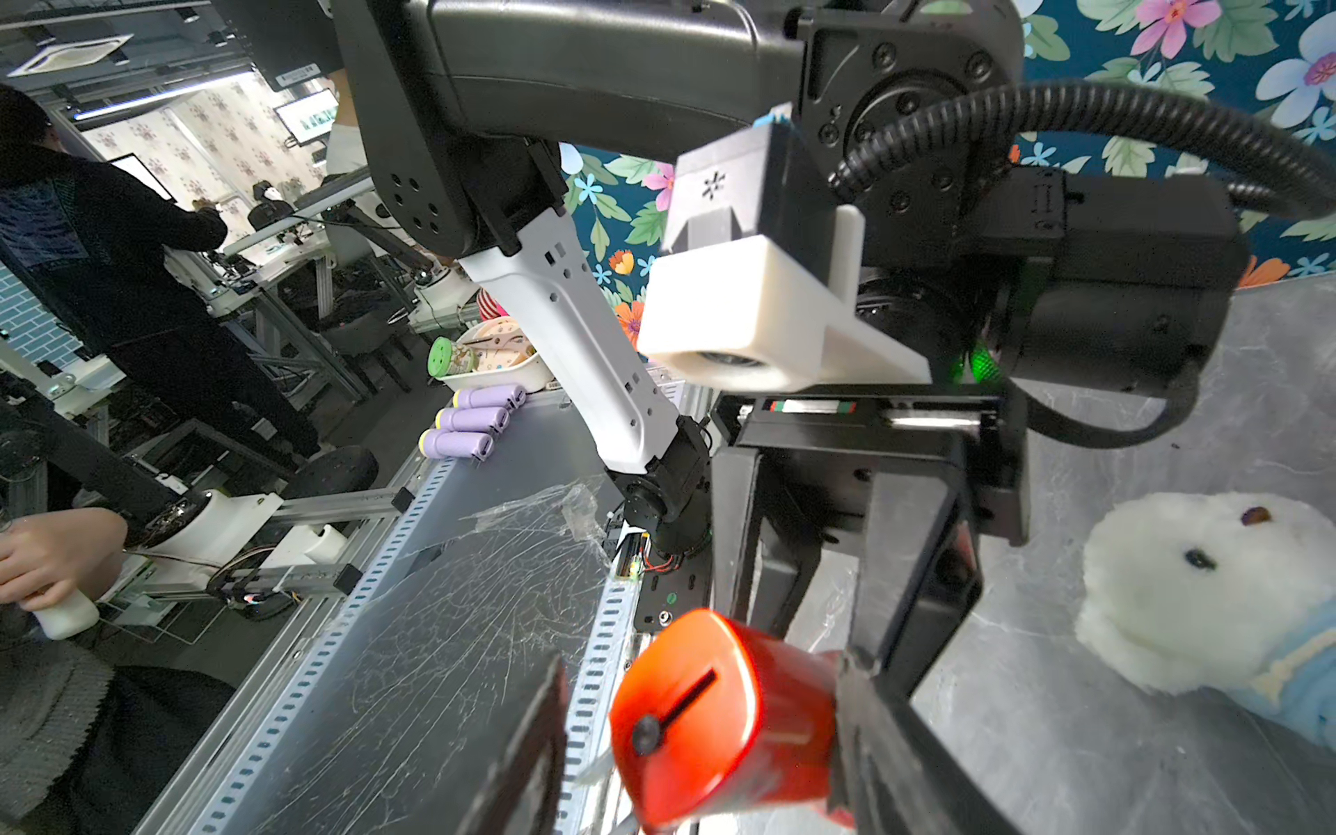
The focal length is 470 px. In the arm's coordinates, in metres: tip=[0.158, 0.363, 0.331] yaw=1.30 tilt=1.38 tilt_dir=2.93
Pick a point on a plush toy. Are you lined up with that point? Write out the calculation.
Plush toy: at (1208, 607)
Spot straight below the gripper: (692, 673)
Gap right in the image ~ 0.238 m
Gap up in the image ~ 0.101 m
Image right, in the arm's axes = (cos(yaw), sin(yaw)) = (cos(1.30), sin(1.30)) = (0.267, 0.964)
Image up, in the arm's axes = (-sin(yaw), cos(yaw)) = (-0.964, 0.267)
Move = gap right * image right + gap up * image up = 0.238 * (0.267, 0.964) + 0.101 * (-0.964, 0.267) = (-0.034, 0.256) m
Goal = tip + move = (0.158, 0.363) + (-0.034, 0.256) = (0.124, 0.619) m
Length of the move = sqrt((-0.034)**2 + 0.256**2) = 0.258 m
Lined up (within 0.02 m)? 0.258 >= 0.02, so no
